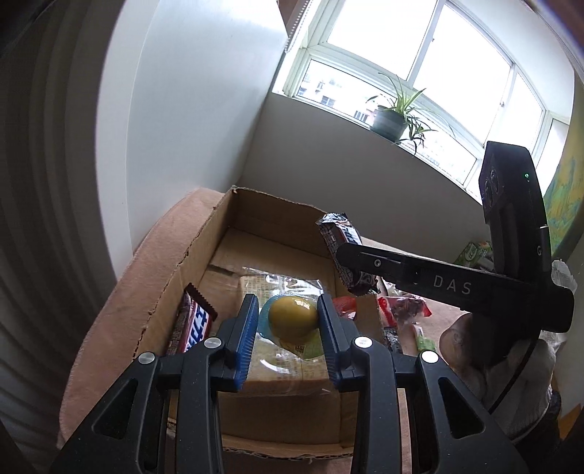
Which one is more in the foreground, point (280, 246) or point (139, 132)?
point (139, 132)
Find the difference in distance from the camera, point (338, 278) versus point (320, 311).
roughly 7.0 inches
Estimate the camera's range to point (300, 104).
roughly 24.7 inches
